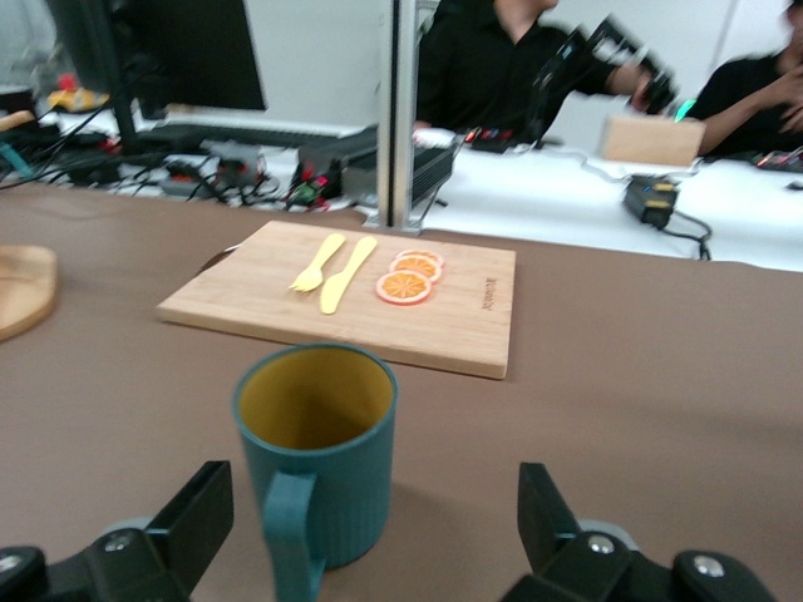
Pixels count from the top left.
The cup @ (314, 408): left or right of the hand? Answer in a sentence.
The lateral correction needed for the cup is to the left.
Along the tool's pointing axis, how far past the tip is the cup? Answer in a sentence.
In the gripper's forward direction, the gap from the tips to the cup measures 4.8 inches.
